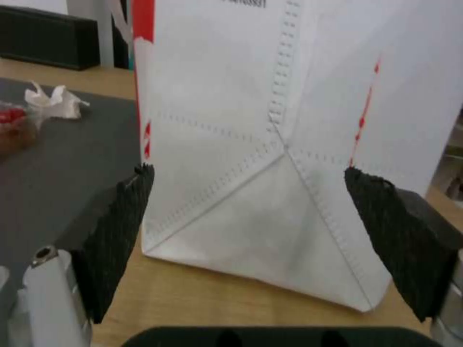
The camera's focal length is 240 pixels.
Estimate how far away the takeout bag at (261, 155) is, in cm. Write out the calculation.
Real size ≈ 20.6 cm
Opposite edges: (141, 155), (440, 155)
Size in the image = 440 - 141 = 299 px
Distance from the camera = focal length × real size / size in the image = 240 × 20.6 / 299 = 16.5 cm
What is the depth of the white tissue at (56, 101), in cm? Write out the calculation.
Real size ≈ 5.3 cm
Opposite edges: (54, 116), (59, 85)
Size in the image = √((59 - 54)² + (116 - 85)²) = 31 px
Distance from the camera = focal length × real size / size in the image = 240 × 5.3 / 31 = 41.0 cm
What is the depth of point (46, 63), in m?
0.624
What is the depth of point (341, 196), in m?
0.156
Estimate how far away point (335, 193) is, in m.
0.156
